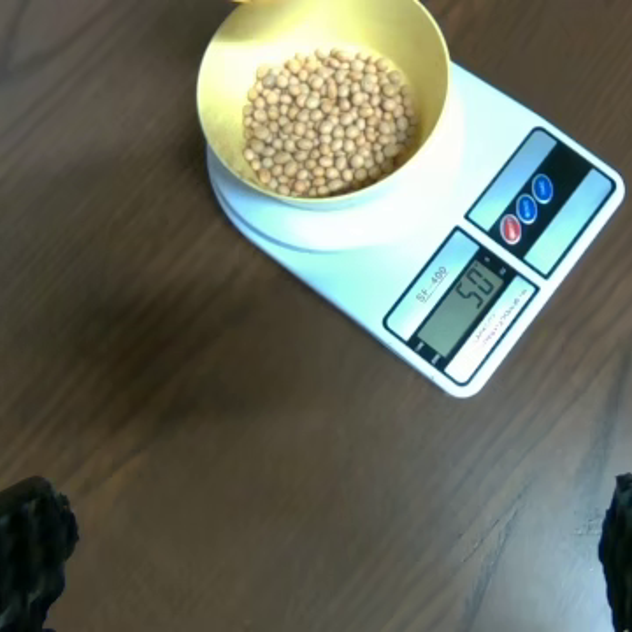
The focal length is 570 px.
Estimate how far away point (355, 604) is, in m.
0.291
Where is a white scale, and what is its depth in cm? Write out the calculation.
Location: (445, 260)
Endpoints: (325, 296), (485, 83)
Size in the image = sqrt((485 - 325)**2 + (296 - 83)**2) = 266 px
Actual size ~ 15.1 cm
Depth = focal length * actual size / size in the image = 570 * 15.1 / 266 = 32.4 cm
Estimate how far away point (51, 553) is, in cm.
9.0
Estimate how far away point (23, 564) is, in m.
0.083
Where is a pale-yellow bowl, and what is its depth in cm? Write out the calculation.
Location: (272, 28)
Endpoints: (199, 105), (445, 105)
Size in the image = 445 - 199 = 246 px
Actual size ~ 11.7 cm
Depth = focal length * actual size / size in the image = 570 * 11.7 / 246 = 27.1 cm
